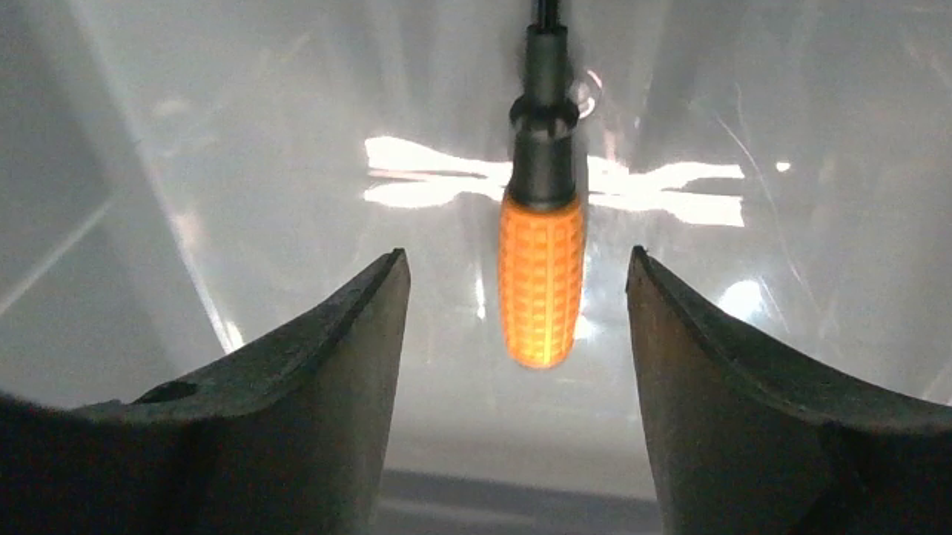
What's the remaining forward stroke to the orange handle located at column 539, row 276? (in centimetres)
0.6 centimetres
